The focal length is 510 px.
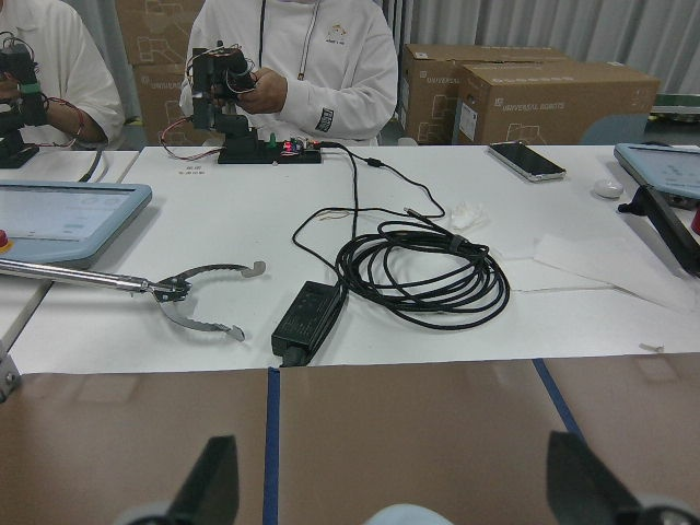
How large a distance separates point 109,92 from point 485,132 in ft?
5.659

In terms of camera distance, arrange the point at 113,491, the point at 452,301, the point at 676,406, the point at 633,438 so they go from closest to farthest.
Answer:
the point at 113,491
the point at 633,438
the point at 676,406
the point at 452,301

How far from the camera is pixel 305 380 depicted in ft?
1.418

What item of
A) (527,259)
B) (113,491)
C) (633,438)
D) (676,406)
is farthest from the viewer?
(527,259)

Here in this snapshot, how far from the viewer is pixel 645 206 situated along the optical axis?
32.06 inches

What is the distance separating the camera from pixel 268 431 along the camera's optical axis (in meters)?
0.390

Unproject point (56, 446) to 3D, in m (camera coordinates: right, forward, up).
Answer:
(-0.221, 0.372, -0.138)

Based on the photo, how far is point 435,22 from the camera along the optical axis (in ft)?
9.570

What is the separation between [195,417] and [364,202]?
52.3 cm

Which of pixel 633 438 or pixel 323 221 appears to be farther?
pixel 323 221

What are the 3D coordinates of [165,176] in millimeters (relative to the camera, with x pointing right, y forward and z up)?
(-342, 909, 149)

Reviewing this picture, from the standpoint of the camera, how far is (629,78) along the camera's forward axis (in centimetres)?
246.8

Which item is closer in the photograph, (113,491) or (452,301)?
(113,491)

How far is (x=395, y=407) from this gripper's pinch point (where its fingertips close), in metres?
0.261

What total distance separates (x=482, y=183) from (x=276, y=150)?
396 millimetres

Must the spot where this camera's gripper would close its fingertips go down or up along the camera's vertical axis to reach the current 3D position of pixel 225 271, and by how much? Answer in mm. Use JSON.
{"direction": "up", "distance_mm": 44}

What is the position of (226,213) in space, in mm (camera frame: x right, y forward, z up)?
(-206, 807, 73)

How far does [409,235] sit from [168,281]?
33.8cm

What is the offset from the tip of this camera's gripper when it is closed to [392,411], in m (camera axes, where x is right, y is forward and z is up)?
(0.018, 0.250, -0.063)

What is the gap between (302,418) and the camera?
40.2 cm

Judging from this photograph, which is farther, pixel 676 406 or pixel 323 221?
pixel 323 221

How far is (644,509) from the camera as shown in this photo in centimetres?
11.0

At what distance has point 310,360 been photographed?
0.544 m

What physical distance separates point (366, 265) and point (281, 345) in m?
0.196

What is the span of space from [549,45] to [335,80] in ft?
7.614

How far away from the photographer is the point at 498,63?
8.702 feet

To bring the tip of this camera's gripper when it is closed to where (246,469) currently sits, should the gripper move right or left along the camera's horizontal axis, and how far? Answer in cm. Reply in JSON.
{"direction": "left", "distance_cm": 9.0}
